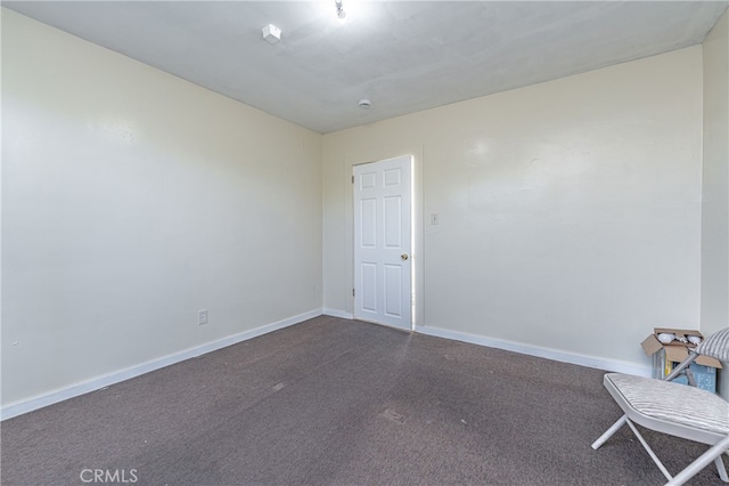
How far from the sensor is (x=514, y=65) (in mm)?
2604

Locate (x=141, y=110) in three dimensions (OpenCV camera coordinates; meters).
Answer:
(-1.86, -1.11, 2.57)

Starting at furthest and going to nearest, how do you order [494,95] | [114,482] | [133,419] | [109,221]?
[494,95], [109,221], [133,419], [114,482]

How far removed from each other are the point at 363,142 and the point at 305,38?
1.90 metres

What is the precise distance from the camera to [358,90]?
3051mm

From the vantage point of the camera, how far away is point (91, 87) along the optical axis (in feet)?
7.57

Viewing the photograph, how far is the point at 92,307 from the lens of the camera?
2.33 metres

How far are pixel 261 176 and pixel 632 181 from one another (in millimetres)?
3589

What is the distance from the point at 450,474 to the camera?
5.01ft

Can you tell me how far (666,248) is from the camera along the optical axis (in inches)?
96.8

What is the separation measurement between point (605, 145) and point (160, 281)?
4.05 metres

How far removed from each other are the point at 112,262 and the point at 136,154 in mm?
896

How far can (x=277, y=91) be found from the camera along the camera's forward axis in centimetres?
308

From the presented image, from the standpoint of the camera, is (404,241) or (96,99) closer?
(96,99)

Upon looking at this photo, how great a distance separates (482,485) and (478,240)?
226 cm

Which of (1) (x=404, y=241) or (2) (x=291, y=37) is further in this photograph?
(1) (x=404, y=241)

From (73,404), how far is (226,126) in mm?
2632

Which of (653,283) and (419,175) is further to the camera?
(419,175)

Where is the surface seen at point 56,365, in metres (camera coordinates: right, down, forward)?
(-2.16, 0.86, 2.16)

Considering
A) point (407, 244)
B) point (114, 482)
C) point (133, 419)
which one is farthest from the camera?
point (407, 244)

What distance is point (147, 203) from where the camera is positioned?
261 centimetres

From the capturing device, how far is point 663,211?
2.46 meters

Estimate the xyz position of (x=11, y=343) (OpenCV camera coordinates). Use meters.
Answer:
(-2.28, 0.65, 1.99)
